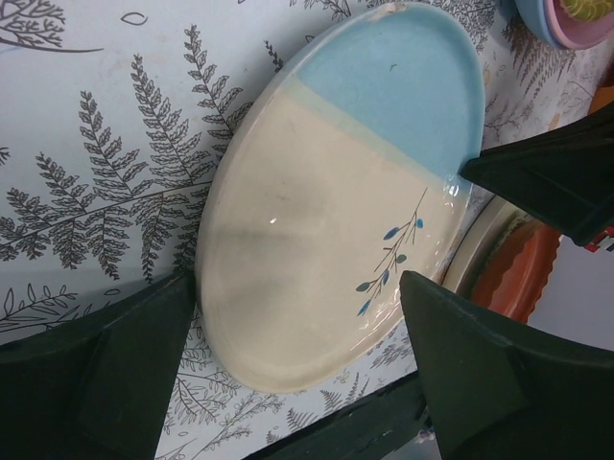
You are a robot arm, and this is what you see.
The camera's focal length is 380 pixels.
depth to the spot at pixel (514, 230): 351mm
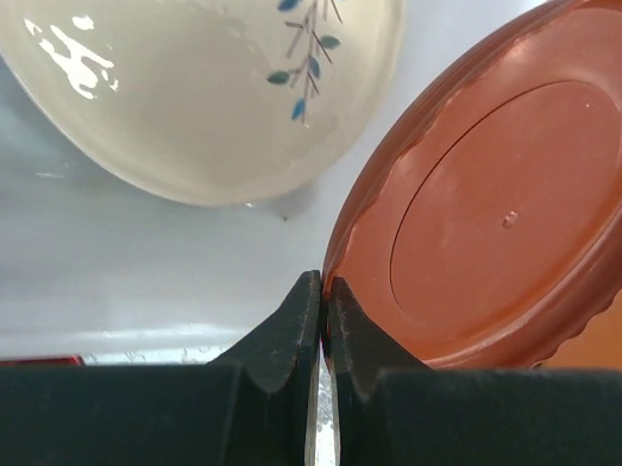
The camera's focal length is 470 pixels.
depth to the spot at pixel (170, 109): 210mm
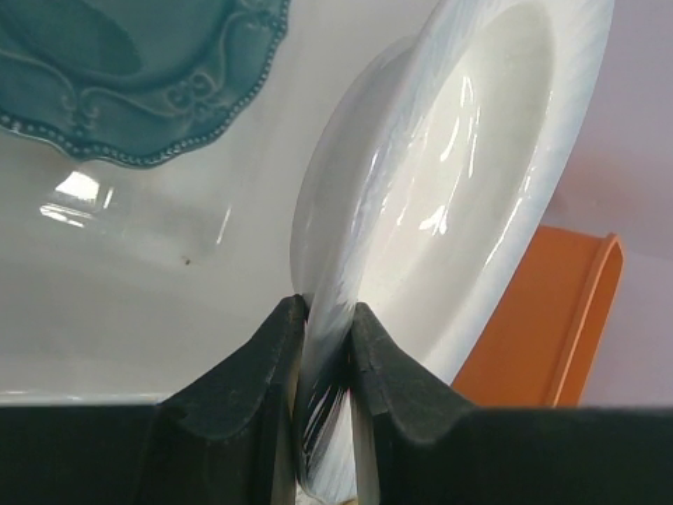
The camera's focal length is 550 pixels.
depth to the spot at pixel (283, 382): 88mm
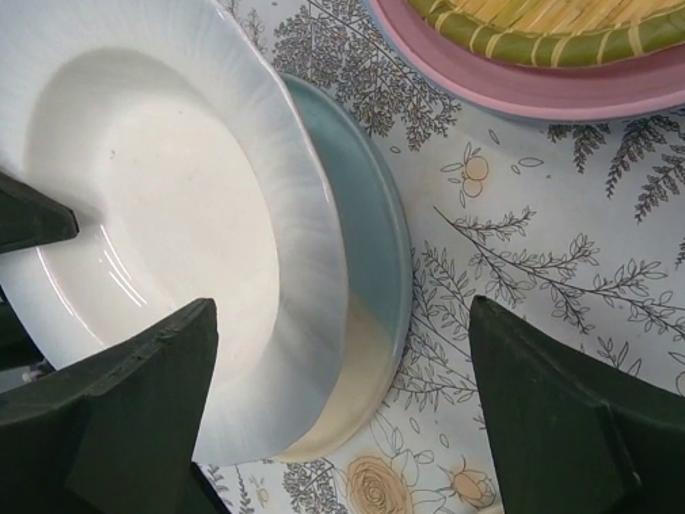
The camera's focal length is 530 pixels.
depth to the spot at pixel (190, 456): 126mm
